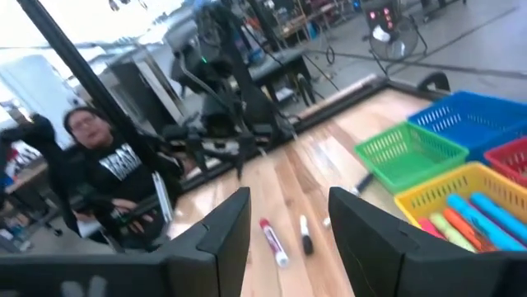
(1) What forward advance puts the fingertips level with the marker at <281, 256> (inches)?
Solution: About 9.4 in, forward only.
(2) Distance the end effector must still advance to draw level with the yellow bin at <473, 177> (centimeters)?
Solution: Estimated 21.0 cm.
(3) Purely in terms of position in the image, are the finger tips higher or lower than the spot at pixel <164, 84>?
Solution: In the image, the finger tips appear lower than the spot at pixel <164, 84>.
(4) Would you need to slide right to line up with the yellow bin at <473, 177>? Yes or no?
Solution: Yes.
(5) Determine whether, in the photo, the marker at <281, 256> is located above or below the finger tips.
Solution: The marker at <281, 256> appears below the finger tips in the photo.
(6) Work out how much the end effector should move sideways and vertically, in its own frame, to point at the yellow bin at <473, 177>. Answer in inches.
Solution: You'd move 10.1 in to the right and 3.8 in down.
